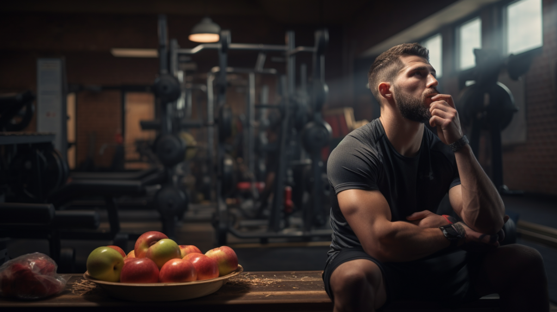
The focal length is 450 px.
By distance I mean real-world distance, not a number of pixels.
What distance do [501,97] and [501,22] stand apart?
15.1 ft

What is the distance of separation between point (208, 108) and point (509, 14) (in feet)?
15.0

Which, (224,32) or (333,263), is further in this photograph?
(224,32)

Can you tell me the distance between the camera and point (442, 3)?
7.12 meters

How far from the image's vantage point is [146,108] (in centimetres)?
1299

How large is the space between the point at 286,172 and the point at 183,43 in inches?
248

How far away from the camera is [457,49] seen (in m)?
7.91

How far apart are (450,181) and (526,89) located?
583 cm

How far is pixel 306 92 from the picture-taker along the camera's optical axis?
5031 mm

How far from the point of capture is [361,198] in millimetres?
1224

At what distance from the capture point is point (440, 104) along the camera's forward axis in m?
1.27

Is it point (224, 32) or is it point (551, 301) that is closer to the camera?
point (551, 301)

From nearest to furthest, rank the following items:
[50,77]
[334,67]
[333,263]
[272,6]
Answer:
[333,263]
[50,77]
[272,6]
[334,67]

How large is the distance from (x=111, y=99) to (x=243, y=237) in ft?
28.0

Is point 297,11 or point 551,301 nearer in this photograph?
point 551,301

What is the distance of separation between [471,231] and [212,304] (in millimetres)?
755

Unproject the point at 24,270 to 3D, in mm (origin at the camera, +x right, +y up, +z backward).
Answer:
(-685, -310, -1219)

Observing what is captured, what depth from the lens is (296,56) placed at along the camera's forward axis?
411 inches

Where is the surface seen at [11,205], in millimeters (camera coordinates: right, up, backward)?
(-1031, -192, -1750)

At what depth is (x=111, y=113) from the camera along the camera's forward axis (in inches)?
436

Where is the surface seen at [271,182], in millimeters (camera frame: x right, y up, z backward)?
(-77, -278, -4773)

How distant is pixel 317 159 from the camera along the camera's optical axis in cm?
392

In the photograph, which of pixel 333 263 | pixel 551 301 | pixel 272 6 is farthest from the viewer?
pixel 272 6
